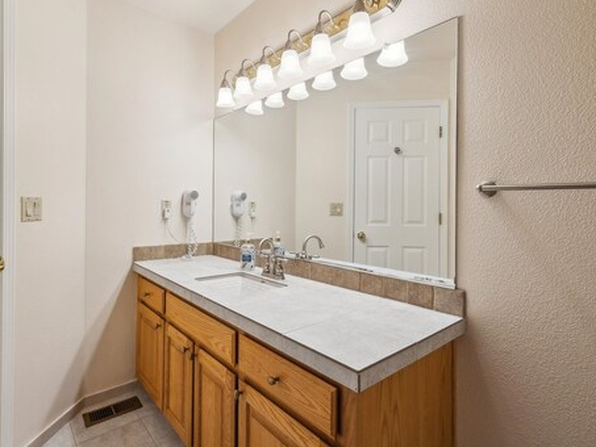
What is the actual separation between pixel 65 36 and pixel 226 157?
112 cm

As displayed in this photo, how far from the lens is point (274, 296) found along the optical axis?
1.37m

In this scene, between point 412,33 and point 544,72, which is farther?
point 412,33

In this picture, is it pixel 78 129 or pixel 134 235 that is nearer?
pixel 78 129

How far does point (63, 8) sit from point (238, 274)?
1685mm

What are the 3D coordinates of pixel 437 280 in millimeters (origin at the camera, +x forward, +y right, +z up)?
(1238, 490, -200)

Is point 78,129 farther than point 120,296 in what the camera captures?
No

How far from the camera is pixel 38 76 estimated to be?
4.66 ft

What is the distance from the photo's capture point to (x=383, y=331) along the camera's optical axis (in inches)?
40.2

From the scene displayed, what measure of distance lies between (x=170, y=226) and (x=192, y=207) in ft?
0.65

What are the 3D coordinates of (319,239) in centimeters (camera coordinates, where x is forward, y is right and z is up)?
(168, 10, -8)

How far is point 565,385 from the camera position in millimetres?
985

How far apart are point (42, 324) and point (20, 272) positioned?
0.31 m

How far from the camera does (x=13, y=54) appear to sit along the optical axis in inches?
50.0

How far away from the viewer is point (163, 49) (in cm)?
205

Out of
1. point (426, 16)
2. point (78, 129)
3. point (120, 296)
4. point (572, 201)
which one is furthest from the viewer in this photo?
point (120, 296)

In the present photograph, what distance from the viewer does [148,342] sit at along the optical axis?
186cm

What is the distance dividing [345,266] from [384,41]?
3.18 ft

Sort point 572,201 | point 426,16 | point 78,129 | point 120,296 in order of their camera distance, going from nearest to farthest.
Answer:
1. point 572,201
2. point 426,16
3. point 78,129
4. point 120,296

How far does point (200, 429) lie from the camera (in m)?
1.37

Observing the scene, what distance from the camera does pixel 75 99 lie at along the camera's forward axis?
1.64 metres

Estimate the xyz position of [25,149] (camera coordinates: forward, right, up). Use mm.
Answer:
(1373, -1245, 339)

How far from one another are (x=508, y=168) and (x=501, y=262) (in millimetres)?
287
